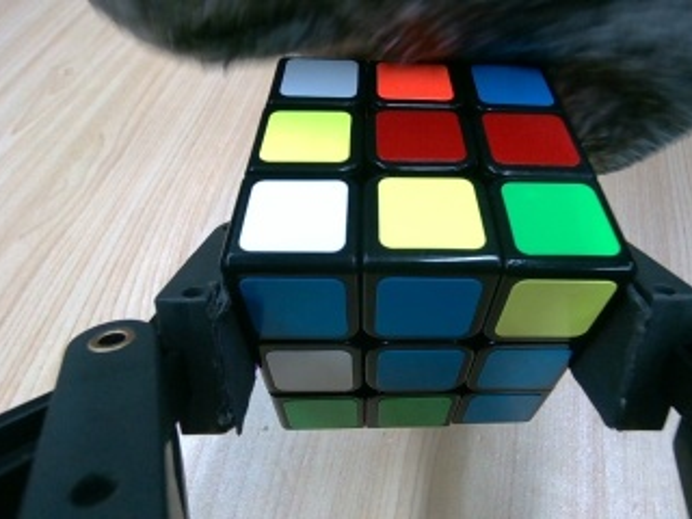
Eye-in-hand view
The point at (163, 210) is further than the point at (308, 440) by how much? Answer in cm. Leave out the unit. 7.5
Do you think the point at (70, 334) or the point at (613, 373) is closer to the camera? point at (613, 373)
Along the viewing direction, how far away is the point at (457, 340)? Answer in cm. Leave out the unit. 8.5
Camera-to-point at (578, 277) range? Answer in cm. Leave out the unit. 7.2
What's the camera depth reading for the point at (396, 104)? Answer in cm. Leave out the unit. 9.2
